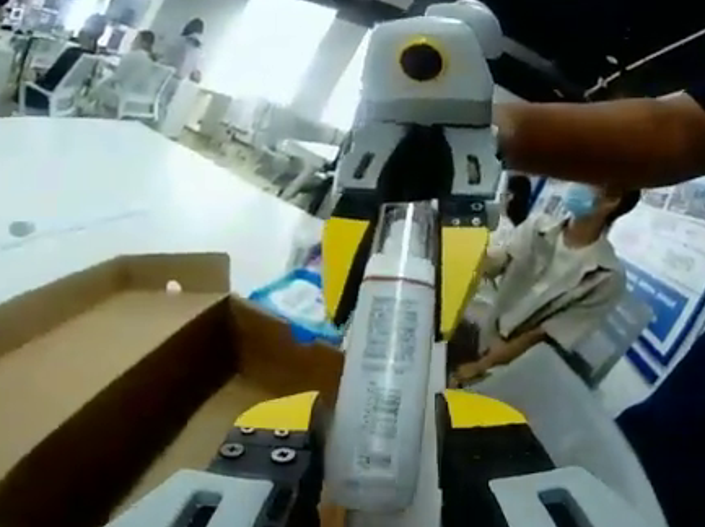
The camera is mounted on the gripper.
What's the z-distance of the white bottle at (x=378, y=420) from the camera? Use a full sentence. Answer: The white bottle at (x=378, y=420) lies at roughly 4 inches from the camera.
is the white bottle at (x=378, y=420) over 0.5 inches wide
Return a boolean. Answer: True
